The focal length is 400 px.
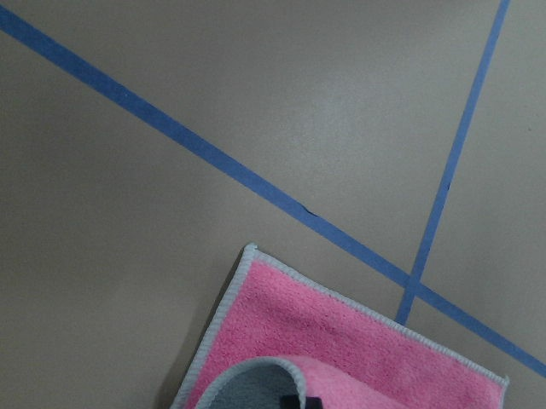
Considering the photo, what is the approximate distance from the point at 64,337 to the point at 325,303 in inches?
5.54

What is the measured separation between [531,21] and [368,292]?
315 mm

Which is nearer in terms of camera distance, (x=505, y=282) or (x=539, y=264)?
(x=505, y=282)

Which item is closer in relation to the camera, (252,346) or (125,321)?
(125,321)

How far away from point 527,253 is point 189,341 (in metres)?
0.29

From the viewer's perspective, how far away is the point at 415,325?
0.28 metres

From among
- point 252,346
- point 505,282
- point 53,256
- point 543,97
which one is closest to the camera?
point 53,256

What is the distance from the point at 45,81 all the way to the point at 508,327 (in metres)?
0.36

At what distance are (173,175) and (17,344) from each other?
0.11 metres

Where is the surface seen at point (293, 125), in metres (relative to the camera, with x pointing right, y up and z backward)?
(0.013, 0.051, -0.249)

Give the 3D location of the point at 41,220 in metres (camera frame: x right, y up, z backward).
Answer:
(-0.108, -0.007, -0.185)

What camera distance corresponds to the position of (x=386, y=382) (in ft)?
0.83

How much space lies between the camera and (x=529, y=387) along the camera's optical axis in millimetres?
323

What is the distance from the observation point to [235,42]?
0.24 metres

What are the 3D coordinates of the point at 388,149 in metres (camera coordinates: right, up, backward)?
(0.082, 0.040, -0.281)

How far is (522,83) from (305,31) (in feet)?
0.74

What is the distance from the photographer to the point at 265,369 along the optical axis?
192 millimetres

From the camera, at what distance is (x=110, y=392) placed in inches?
7.52

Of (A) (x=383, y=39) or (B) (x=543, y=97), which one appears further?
(B) (x=543, y=97)

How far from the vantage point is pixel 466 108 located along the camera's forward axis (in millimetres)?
320

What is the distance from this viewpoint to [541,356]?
1.094ft

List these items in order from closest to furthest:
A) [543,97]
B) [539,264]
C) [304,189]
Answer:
[304,189], [539,264], [543,97]

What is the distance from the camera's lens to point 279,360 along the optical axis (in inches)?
7.41
